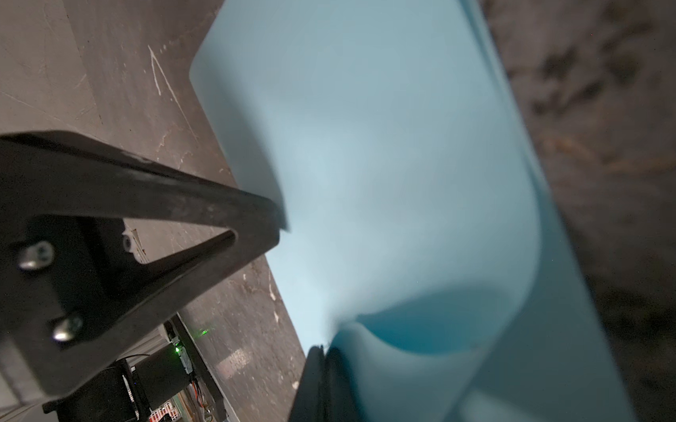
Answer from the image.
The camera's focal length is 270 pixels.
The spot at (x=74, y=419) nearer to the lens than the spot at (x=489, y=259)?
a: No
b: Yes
a
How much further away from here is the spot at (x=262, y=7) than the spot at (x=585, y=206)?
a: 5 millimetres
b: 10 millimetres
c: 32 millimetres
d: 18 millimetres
c
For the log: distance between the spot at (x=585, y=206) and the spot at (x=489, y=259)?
16 millimetres
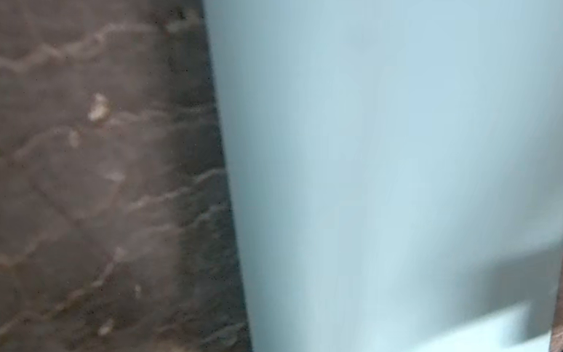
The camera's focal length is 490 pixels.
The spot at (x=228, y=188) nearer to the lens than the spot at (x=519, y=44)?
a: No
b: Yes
b
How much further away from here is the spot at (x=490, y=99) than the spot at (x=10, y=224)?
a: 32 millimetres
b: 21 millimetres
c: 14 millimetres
a
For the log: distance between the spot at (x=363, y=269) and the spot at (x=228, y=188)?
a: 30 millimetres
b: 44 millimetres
a
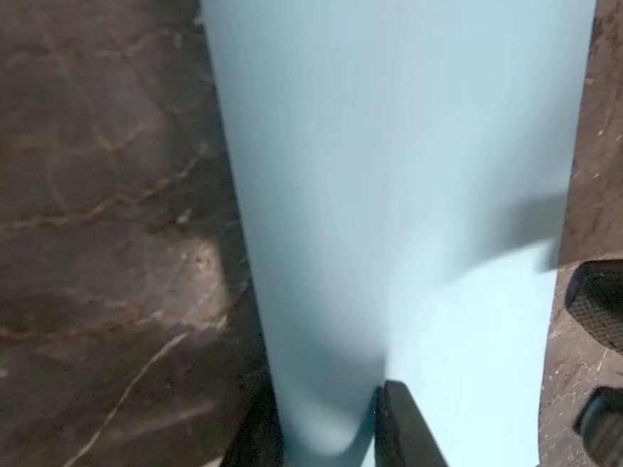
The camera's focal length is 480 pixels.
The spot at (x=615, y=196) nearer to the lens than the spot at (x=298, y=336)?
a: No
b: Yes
a
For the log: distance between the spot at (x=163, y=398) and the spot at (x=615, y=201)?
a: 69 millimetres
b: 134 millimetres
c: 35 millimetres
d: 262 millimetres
b
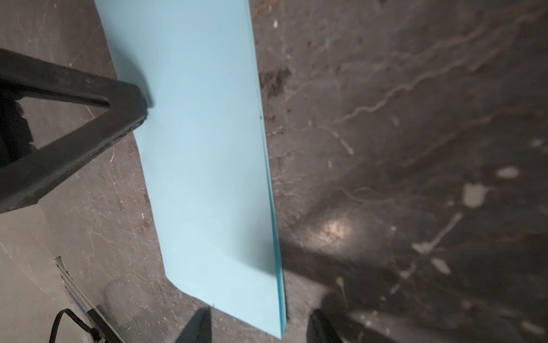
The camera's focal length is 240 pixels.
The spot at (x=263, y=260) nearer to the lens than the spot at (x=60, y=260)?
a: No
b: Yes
b
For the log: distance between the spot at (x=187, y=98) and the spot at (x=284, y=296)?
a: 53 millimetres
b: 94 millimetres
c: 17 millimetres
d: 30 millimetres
b
